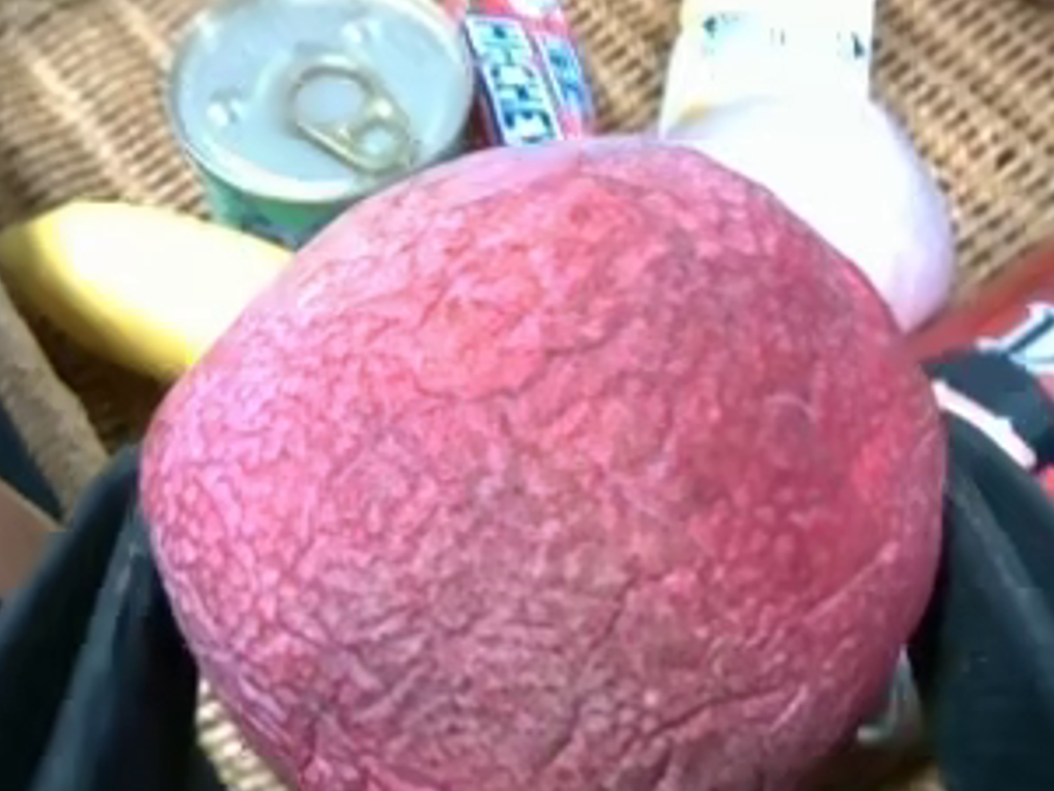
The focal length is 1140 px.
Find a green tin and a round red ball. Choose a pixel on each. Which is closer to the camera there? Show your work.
Green tin: at (320, 92), depth: about 23.1 cm
Round red ball: at (551, 526), depth: about 8.0 cm
Compare the depths: 8.0 < 23.1
Answer: round red ball
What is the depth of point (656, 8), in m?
0.287
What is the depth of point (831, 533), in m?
0.085
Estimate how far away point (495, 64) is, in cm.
24.9
